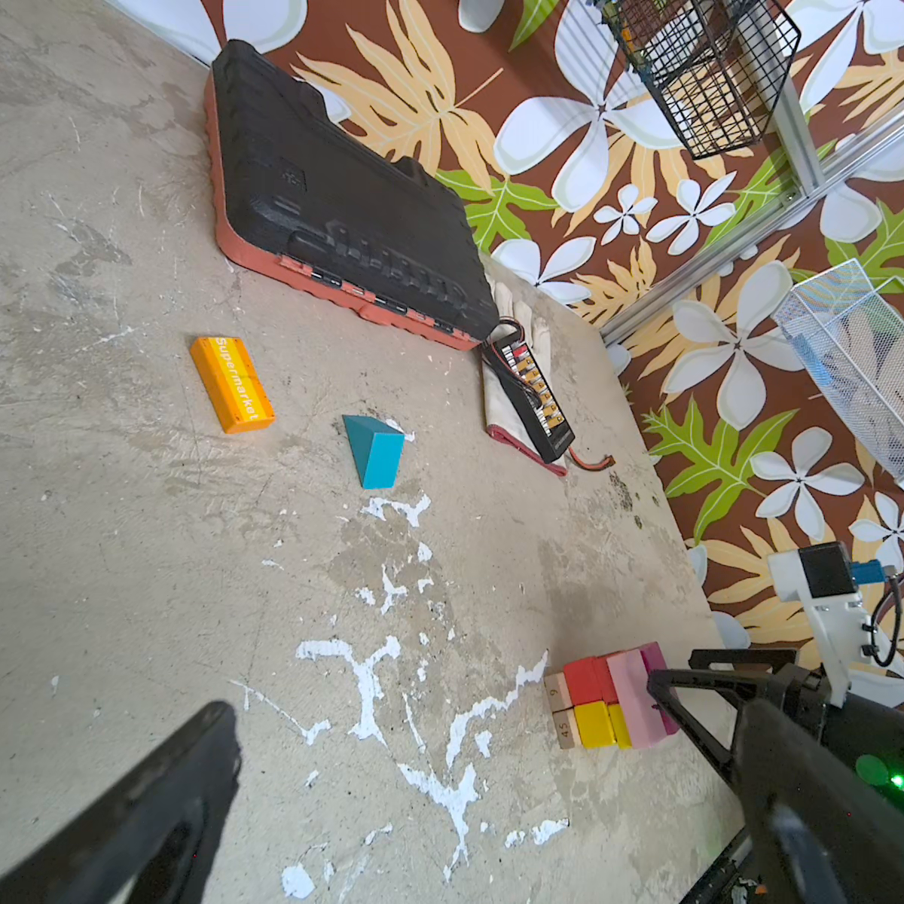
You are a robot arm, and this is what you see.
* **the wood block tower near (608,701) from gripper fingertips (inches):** 13.1
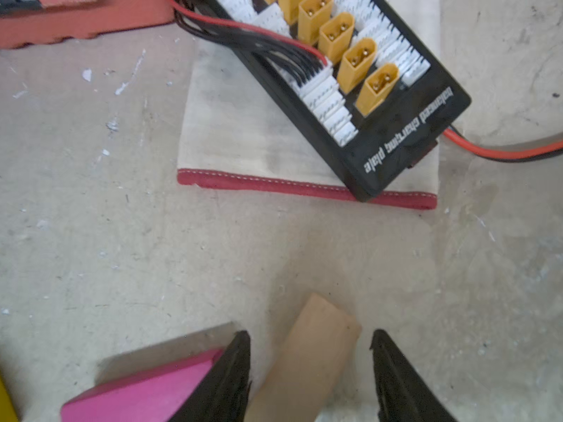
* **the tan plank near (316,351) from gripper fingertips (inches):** 0.4
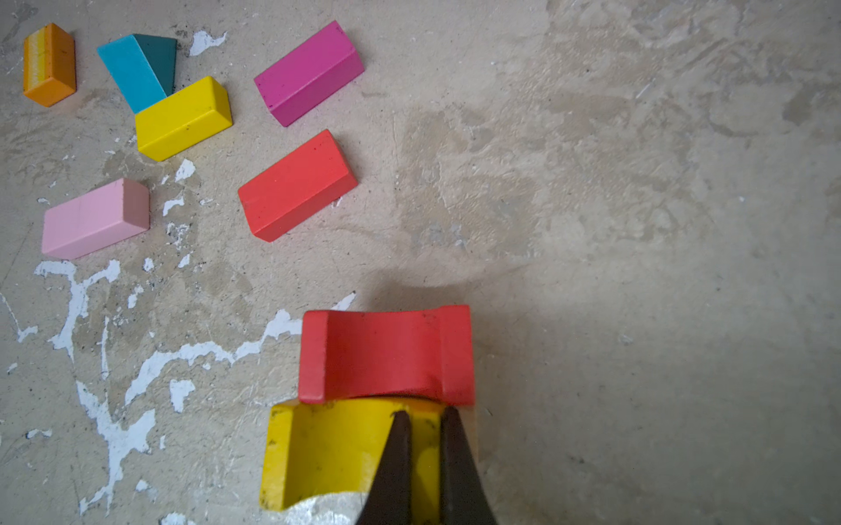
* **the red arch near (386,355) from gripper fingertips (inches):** 1.0
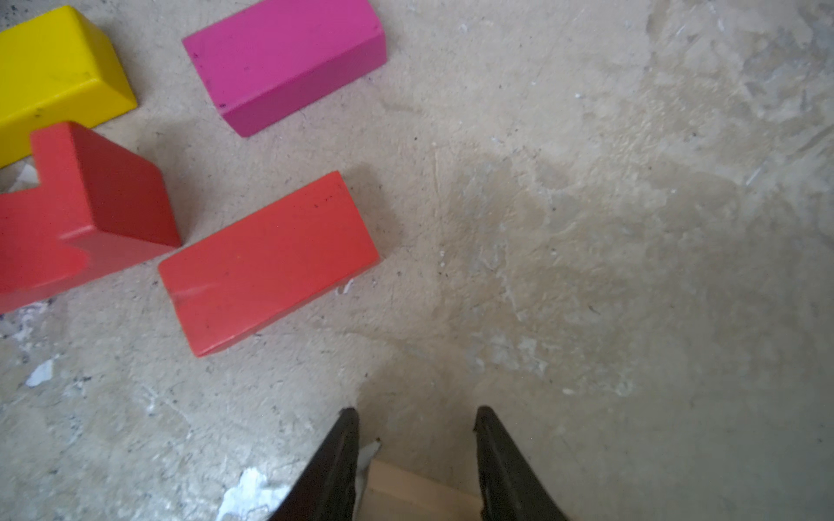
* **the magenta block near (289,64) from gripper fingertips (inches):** 4.6
